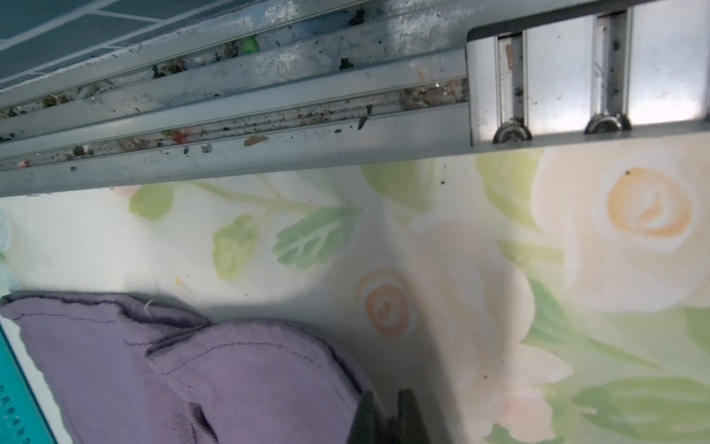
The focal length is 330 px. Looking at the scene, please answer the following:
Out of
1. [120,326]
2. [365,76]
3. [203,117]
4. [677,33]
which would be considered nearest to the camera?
[677,33]

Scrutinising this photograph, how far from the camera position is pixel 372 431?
0.077 meters

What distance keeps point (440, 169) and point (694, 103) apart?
7.9cm

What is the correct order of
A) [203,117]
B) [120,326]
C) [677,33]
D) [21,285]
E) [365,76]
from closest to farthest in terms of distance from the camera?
1. [677,33]
2. [365,76]
3. [203,117]
4. [120,326]
5. [21,285]

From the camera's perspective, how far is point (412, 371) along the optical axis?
147 millimetres

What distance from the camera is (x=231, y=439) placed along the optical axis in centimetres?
18.7

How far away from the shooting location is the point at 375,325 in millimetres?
149

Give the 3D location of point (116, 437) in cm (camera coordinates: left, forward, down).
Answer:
(18.1, 27.6, 15.3)

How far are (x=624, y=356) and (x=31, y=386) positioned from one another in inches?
18.27

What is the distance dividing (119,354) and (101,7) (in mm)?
187

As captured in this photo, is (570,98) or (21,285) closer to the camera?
(570,98)

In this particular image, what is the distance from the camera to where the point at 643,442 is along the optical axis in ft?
0.370

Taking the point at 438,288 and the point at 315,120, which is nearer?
the point at 438,288

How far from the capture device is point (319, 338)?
162 mm

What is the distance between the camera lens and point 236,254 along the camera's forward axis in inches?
6.83

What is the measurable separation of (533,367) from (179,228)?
17.9 cm

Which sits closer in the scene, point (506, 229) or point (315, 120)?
point (506, 229)

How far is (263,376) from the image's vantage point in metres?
0.170

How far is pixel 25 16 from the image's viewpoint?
15.8 centimetres

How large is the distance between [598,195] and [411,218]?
6.2 centimetres

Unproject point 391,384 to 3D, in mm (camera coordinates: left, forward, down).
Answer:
(-18, 154, 70)

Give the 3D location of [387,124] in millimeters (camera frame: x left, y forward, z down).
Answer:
(-14, 140, -38)

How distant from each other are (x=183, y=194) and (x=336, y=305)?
3.74 inches
